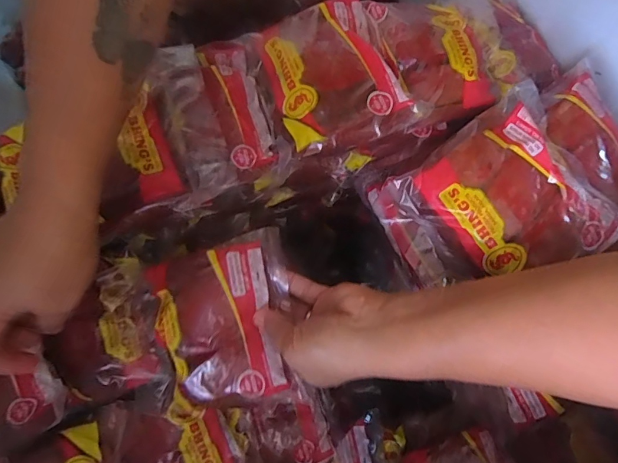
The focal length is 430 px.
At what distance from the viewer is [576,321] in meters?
0.204

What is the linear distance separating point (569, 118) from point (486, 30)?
0.125 m

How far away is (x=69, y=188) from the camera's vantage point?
0.274 metres

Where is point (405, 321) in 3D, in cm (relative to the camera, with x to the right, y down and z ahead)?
(6.1, 5.7, 26.8)

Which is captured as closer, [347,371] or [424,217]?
[347,371]

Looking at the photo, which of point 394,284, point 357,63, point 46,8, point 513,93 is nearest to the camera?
point 46,8

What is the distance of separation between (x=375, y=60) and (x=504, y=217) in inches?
6.63

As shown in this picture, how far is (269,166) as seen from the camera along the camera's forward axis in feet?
1.197

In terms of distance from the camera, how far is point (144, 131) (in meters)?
0.362

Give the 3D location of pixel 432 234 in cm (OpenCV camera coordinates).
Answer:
(9.6, 0.2, 32.6)

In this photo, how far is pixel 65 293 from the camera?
28.4 cm

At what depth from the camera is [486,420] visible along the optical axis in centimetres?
39.0

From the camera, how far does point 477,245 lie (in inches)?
11.94

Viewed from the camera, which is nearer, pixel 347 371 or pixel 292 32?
pixel 347 371

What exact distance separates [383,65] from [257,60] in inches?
4.30

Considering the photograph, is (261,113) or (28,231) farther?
(261,113)

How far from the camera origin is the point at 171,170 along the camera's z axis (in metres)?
0.355

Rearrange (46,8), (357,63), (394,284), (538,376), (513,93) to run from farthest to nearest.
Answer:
(394,284) > (357,63) > (513,93) > (46,8) > (538,376)

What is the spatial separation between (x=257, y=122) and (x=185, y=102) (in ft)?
0.195

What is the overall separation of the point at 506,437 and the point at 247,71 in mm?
400

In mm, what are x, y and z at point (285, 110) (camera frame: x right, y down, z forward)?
(-19, -99, 357)

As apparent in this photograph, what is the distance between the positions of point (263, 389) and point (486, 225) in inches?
8.23

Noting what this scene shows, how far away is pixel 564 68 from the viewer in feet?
1.290
